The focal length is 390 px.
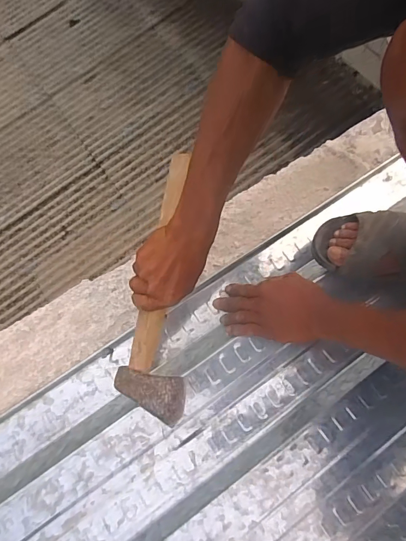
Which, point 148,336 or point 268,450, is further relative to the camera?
point 268,450

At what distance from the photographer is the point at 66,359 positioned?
59.9 cm

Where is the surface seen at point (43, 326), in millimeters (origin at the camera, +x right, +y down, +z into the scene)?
(-255, 90, 621)

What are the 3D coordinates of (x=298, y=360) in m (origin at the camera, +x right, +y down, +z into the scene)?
(0.138, 0.130, 0.560)

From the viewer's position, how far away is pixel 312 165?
72.6 cm

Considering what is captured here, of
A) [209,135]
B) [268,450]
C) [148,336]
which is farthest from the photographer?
[268,450]

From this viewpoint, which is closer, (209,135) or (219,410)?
(209,135)

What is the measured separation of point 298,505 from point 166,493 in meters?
0.18

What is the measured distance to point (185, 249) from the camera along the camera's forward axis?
1.540 ft

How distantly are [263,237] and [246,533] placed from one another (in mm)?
439

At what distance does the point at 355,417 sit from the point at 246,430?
17.5 centimetres

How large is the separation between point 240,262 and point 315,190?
0.20 meters

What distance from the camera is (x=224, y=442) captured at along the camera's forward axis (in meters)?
0.52

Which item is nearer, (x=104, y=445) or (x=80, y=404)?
(x=104, y=445)

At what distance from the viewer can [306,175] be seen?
718mm

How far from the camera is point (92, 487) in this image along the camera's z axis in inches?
19.87

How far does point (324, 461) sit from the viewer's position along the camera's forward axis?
0.55 metres

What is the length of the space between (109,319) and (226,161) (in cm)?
32.6

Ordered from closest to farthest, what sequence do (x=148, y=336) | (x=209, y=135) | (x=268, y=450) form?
(x=209, y=135) < (x=148, y=336) < (x=268, y=450)

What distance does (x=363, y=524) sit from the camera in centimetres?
51.8

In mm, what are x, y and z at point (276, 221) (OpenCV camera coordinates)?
(129, -87, 682)

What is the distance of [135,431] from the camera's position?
0.53 m

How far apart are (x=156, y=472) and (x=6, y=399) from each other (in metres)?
0.25
